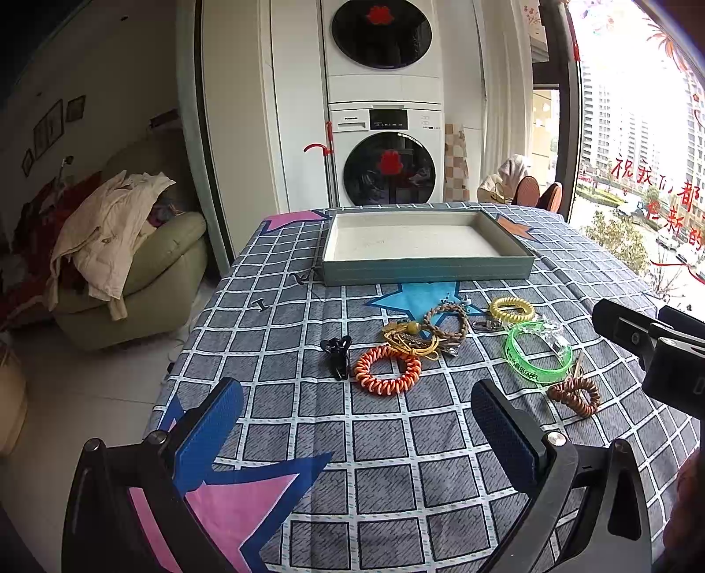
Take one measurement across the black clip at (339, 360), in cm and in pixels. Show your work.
Physical size ~ 3.7 cm
Opposite edges: (334, 337), (343, 379)
Apparent size = sqrt((343 - 334)**2 + (379 - 337)**2) = 43 px
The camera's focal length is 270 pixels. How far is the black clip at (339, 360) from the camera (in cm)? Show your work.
Depth = focal length * physical size / apparent size = 270 * 3.7 / 43 = 23.2 cm
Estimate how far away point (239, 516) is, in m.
0.128
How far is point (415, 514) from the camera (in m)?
0.129
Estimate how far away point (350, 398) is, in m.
0.208
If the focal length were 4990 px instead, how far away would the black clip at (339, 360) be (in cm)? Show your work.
Depth = focal length * physical size / apparent size = 4990 * 3.7 / 43 = 429.4 cm
